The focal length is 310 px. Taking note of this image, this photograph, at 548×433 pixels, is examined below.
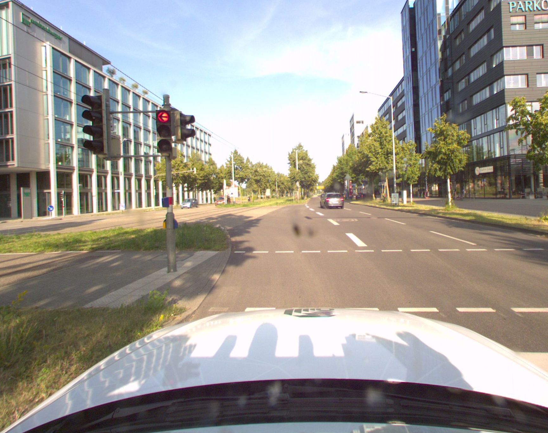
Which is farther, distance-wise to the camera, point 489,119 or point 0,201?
point 0,201

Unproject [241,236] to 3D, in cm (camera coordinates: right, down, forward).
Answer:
(-108, 69, 1121)

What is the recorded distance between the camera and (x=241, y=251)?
8.50 meters

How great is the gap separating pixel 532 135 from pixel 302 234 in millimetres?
9732

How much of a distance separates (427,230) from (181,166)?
177 ft

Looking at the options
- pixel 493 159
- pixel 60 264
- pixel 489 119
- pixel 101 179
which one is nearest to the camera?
pixel 60 264

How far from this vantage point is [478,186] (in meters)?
39.6

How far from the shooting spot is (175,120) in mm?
6471

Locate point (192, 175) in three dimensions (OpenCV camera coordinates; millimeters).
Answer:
(-15461, -8003, 61695)

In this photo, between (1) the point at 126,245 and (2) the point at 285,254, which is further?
(1) the point at 126,245

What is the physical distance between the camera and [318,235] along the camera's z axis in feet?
36.0

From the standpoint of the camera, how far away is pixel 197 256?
7.94m

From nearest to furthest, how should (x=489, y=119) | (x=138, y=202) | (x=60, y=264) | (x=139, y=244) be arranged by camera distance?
(x=60, y=264)
(x=139, y=244)
(x=489, y=119)
(x=138, y=202)

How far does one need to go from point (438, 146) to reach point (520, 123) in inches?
304

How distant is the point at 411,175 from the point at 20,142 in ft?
160

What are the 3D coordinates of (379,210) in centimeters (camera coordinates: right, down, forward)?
(854, -46, 2387)

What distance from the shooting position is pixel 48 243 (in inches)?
424

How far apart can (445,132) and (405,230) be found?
1070 centimetres

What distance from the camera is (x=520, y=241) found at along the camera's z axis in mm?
8234

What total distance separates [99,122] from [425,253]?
746 centimetres

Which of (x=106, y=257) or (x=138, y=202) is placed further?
(x=138, y=202)

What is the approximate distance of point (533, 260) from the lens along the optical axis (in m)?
6.13

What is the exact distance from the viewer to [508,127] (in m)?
11.6
